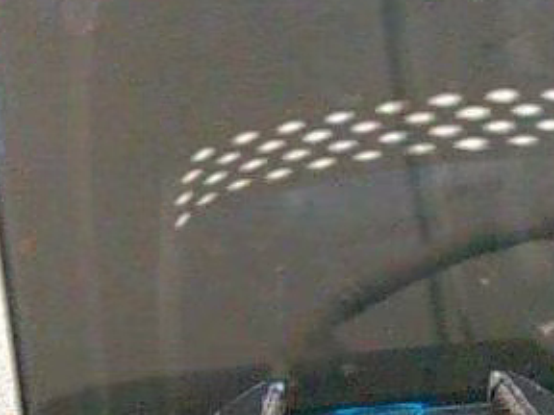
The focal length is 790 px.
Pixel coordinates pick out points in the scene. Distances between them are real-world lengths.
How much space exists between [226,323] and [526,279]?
0.143m

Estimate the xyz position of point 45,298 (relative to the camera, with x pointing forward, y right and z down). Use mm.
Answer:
(355, -104, 42)

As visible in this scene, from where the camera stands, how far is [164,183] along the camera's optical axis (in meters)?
0.353

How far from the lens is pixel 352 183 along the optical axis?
1.178ft

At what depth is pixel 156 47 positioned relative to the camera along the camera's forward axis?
346 millimetres

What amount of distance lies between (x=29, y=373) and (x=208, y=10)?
0.182 meters

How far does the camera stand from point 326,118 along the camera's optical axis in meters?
0.354

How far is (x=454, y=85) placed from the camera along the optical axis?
35.4cm

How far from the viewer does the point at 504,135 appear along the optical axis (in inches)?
14.10

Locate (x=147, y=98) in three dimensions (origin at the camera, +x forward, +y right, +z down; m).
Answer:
(0.348, -0.055, -0.045)

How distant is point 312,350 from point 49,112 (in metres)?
0.159

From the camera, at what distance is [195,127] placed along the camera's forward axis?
13.80 inches

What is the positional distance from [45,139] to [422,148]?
0.164 meters

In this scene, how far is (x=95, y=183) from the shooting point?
35.0 centimetres

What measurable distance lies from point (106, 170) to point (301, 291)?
10.2 cm

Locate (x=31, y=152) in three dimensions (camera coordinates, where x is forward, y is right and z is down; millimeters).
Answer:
(347, -105, -22)

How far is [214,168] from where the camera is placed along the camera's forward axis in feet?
1.159
